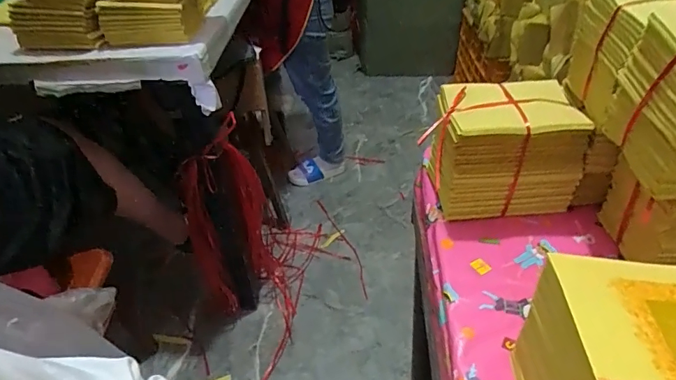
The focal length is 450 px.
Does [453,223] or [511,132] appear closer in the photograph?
[511,132]

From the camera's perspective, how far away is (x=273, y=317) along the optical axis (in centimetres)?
138.5

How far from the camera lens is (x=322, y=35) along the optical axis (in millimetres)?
1409

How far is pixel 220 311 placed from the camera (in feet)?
4.613

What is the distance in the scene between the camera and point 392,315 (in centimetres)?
136.8

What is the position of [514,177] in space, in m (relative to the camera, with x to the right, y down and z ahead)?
(0.218, -0.016, 0.562)

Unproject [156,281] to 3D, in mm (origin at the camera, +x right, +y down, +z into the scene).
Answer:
(-518, 262, 1295)

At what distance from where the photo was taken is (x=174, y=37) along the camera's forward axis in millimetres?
1029

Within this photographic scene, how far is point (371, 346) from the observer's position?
131.4cm

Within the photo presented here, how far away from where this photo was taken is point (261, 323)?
1372 millimetres

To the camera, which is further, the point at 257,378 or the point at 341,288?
the point at 341,288

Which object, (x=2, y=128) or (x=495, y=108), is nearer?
(x=495, y=108)

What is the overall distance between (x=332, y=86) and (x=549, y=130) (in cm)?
107.9

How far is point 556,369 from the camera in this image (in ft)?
1.158

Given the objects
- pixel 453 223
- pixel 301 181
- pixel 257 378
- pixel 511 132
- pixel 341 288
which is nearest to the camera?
pixel 511 132

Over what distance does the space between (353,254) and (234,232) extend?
16.82 inches

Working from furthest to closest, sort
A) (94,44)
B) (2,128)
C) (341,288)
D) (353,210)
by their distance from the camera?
(353,210), (341,288), (94,44), (2,128)

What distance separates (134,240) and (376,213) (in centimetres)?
82.7

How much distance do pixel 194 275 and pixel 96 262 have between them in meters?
0.310

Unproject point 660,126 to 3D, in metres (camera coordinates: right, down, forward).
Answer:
(0.293, -0.057, 0.413)

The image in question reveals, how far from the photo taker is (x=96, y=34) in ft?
3.075

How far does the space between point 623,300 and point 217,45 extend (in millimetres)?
821

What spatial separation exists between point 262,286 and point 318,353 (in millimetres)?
291
